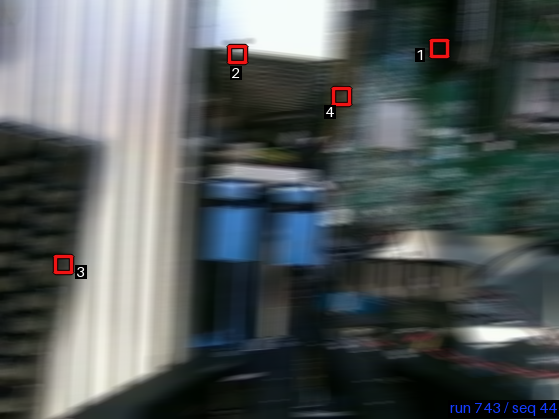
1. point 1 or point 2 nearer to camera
point 2
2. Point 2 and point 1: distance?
approximately 207 millimeters
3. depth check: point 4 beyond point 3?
no
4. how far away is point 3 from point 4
approximately 269 millimeters
